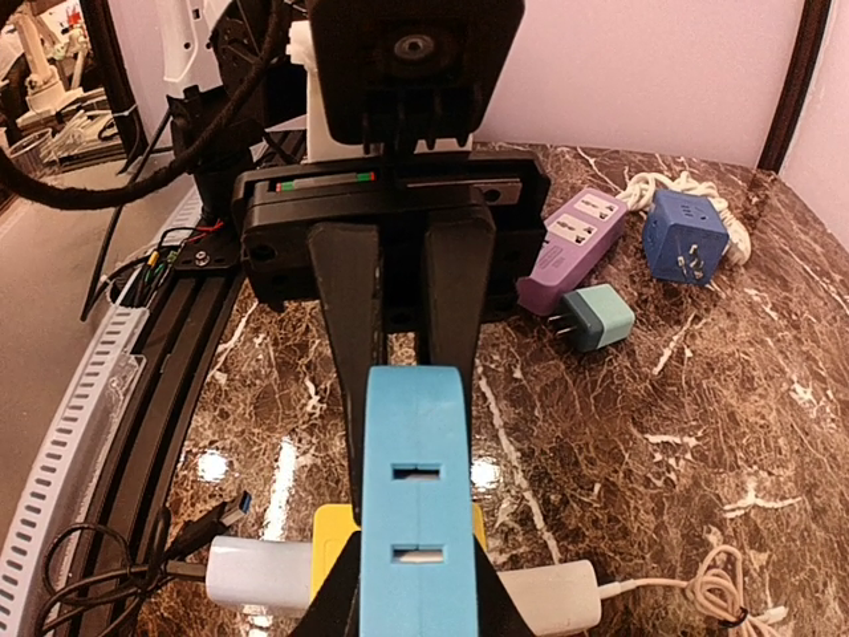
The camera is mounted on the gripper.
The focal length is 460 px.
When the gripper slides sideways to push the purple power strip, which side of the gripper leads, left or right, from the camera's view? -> Right
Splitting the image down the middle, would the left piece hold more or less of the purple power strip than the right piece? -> Less
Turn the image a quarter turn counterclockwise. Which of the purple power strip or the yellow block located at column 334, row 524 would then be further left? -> The purple power strip
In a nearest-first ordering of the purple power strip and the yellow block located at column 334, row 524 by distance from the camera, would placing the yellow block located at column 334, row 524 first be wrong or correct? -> Correct
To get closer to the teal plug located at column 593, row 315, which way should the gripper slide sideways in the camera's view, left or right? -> Right
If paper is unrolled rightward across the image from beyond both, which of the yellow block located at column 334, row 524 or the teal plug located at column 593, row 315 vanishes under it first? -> The yellow block
